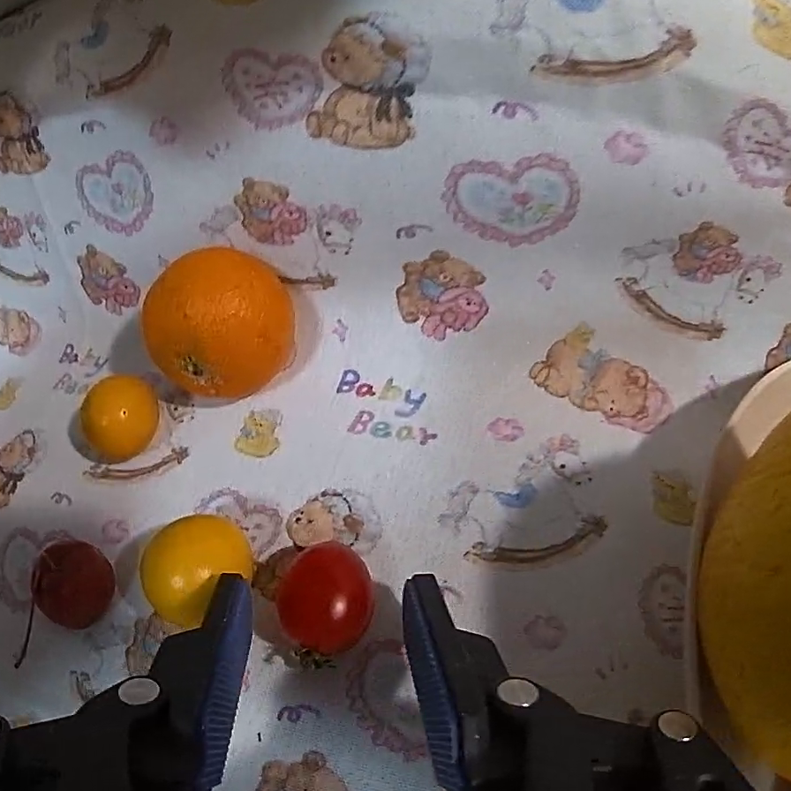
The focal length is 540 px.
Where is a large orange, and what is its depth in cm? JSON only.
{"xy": [218, 320], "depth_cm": 15.5}
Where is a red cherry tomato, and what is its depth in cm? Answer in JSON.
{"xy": [324, 598], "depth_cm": 12.2}
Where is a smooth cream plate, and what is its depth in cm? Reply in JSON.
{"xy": [776, 400], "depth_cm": 12.0}
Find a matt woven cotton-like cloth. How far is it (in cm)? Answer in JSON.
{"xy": [503, 75], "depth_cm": 10.1}
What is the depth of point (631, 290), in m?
0.14
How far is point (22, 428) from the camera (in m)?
0.20
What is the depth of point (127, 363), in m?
0.21
